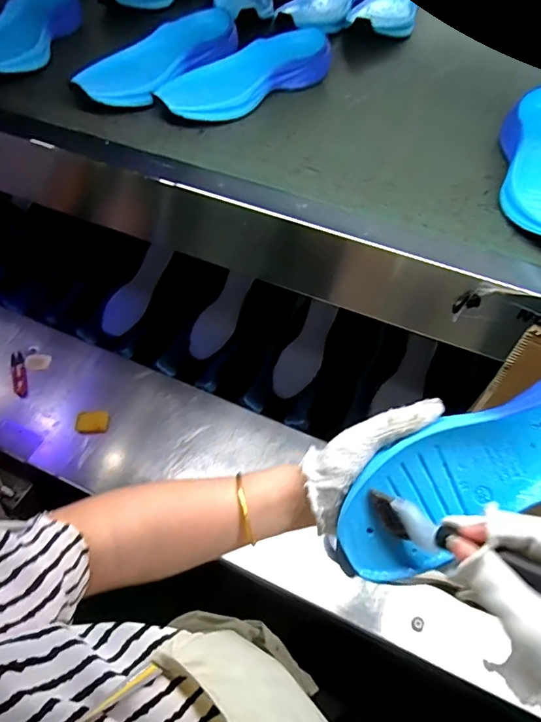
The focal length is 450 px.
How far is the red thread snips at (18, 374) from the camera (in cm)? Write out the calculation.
Opposite edges: (16, 351), (22, 398)
Physical size ~ 8.6 cm
Size in pixels = sqrt((22 - 16)**2 + (398 - 351)**2) = 47 px
Depth = focal length * physical size / size in pixels = 450 * 8.6 / 47 = 82.3 cm
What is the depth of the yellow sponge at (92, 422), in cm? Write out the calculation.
Opposite edges: (75, 422), (109, 422)
Physical size ~ 5.9 cm
Size in pixels = 109 - 75 = 34 px
Depth = focal length * physical size / size in pixels = 450 * 5.9 / 34 = 78.1 cm
